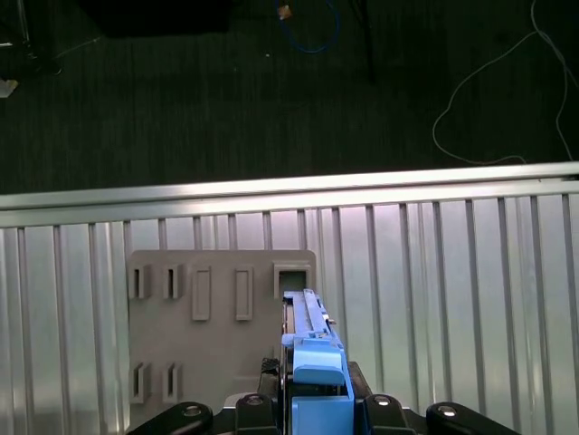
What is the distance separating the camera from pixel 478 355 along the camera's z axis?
1.380 feet

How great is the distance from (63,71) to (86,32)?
0.508ft

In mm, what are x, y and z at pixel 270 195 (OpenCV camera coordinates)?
(-22, -31, 411)

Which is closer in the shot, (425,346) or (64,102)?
(425,346)

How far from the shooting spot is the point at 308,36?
1252mm

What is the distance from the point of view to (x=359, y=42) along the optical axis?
126.1 centimetres

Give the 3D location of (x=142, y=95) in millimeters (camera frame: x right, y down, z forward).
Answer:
(-506, -434, 1220)

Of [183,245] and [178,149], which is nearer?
[183,245]

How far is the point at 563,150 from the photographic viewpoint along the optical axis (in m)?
1.297

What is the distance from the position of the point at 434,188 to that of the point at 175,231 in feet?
1.001

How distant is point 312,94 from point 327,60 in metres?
0.136

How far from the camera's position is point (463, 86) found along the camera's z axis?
4.197ft

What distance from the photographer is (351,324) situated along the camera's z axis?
0.413 metres

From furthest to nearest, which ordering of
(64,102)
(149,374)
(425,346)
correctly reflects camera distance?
1. (64,102)
2. (425,346)
3. (149,374)

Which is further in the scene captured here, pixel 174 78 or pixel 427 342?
pixel 174 78

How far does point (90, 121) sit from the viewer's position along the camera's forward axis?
121.2cm

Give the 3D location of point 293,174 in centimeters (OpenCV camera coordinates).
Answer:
(1.3, -16.5, 124.2)

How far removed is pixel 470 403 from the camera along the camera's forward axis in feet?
1.378

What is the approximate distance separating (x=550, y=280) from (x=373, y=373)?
0.792ft

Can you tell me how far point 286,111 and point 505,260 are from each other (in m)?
0.964

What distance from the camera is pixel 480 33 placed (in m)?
1.288

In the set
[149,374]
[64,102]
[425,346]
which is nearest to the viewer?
[149,374]

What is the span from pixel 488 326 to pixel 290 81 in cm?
105.4
